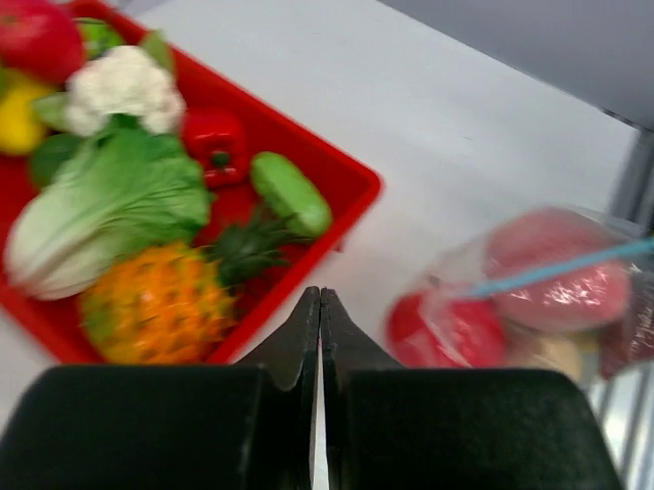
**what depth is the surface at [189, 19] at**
About 60.6cm

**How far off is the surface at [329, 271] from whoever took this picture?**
About 41.5cm

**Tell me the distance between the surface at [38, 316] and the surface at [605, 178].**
About 66.1cm

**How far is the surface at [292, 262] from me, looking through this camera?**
About 37.7cm

